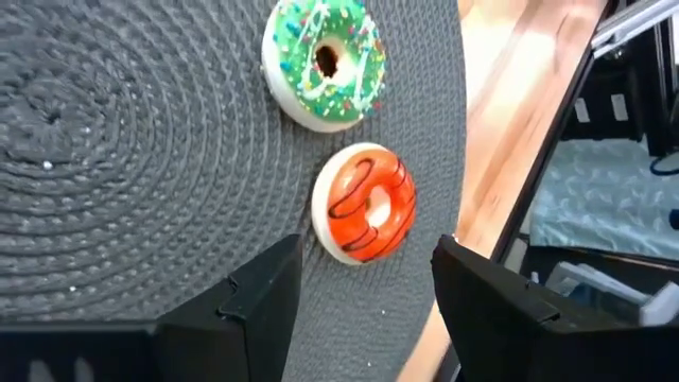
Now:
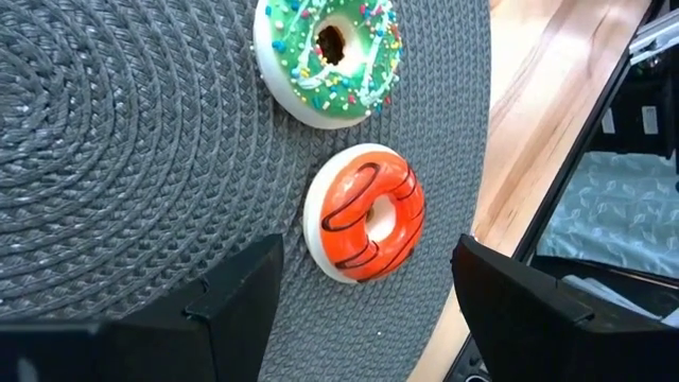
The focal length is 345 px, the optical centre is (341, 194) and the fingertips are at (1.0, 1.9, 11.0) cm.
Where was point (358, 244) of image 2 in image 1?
[360, 229]
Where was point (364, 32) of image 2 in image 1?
[353, 49]
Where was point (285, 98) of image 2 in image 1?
[293, 108]
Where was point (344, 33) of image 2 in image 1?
[336, 51]
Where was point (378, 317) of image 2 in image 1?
[381, 297]
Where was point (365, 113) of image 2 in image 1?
[358, 116]
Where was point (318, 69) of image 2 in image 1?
[318, 82]
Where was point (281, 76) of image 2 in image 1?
[288, 91]
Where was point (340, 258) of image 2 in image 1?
[345, 241]
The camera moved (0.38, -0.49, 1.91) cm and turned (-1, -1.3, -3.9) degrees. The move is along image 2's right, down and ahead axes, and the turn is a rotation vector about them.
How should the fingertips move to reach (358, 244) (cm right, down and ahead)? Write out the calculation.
Same point in image 1: (360, 229)
Lens distortion: small
With the camera's turn undone = (360, 229) rotated by (1, 1.3, 3.9) degrees = (366, 224)
Shift in y = 224 - 244 = -20 px
Pixels from centre = 224 - 194 = 30 px
Depth = (focal length * move down - pixels from centre * move ahead) / shift = (345 * (-0.49) - 30 * 1.91) / (-20) = (-169.05 - 57.3) / (-20) = -226.35 / (-20) = 11.3 cm
Right of the camera = (x - centre x) * depth / focal length = (358 - 341) * 11.3 / 345 = 0.6 cm
Down from the camera = (y - centre y) * depth / focal length = (244 - 194) * 11.3 / 345 = 1.6 cm
From the fingertips = (right, down, depth) - fingertips = (0.6, 1.6, 11.3) - (1.0, 1.9, 11.0) = (-0.4, -0.3, 0.3) cm
Between the fingers? yes
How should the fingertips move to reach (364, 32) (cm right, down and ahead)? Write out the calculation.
Same point in image 1: (353, 49)
Lens distortion: small
With the camera's turn undone = (353, 49) rotated by (1, 1.3, 3.9) degrees = (371, 43)
Shift in y = 43 - 32 = 11 px
Pixels from centre = 43 - 194 = -151 px
Depth = (focal length * move down - pixels from centre * move ahead) / shift = (345 * (-0.49) - (-151) * 1.91) / 11 = (-169.05 - (-288.41)) / 11 = 119.36 / 11 = 10.9 cm
Right of the camera = (x - centre x) * depth / focal length = (364 - 341) * 10.9 / 345 = 0.7 cm
Down from the camera = (y - centre y) * depth / focal length = (32 - 194) * 10.9 / 345 = -5.1 cm
From the fingertips = (right, down, depth) - fingertips = (0.7, -5.1, 10.9) - (1.0, 1.9, 11.0) = (-0.3, -7.0, -0.1) cm
Between the fingers? no
